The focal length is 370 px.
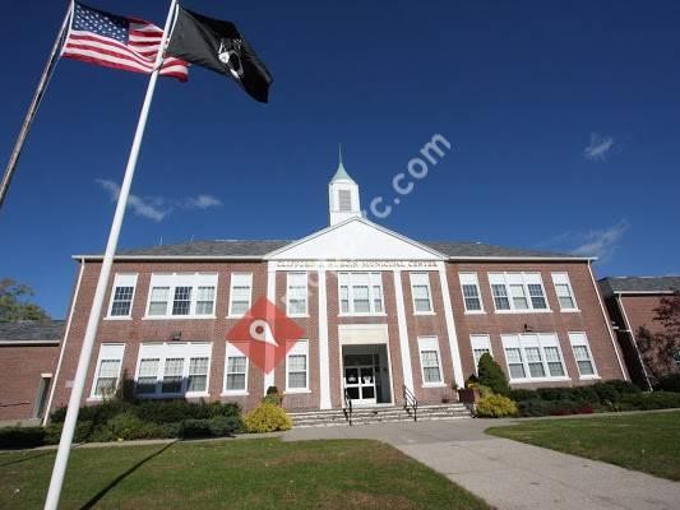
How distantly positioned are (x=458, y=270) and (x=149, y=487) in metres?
19.9

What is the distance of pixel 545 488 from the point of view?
6.01 metres

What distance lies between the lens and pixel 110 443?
43.6ft

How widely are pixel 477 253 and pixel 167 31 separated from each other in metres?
21.8

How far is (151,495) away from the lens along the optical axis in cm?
629

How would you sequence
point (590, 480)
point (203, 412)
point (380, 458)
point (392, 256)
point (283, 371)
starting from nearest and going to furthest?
point (590, 480) → point (380, 458) → point (203, 412) → point (283, 371) → point (392, 256)

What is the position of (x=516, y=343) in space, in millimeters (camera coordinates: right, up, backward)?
(10314, -5217, -21591)

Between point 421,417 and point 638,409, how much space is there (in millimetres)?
10258

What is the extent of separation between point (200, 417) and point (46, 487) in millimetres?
9324

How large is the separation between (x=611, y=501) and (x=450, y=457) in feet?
12.0

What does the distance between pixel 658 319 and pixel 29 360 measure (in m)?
38.4

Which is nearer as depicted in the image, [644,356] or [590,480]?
[590,480]

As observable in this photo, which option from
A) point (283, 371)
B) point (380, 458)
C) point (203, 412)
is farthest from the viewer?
point (283, 371)

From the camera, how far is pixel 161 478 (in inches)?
291

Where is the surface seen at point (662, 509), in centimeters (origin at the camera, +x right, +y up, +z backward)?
(431, -340, -491)

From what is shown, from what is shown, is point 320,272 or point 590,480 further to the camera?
point 320,272

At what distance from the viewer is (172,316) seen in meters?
19.9

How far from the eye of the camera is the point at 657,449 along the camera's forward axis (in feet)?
26.2

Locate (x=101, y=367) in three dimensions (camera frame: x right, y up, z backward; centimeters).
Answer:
(-1195, -568, -1861)

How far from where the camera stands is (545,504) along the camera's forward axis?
5.35 meters

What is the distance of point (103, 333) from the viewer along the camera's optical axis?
1909 centimetres

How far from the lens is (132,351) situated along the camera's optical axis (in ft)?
62.2

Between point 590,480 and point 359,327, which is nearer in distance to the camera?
point 590,480
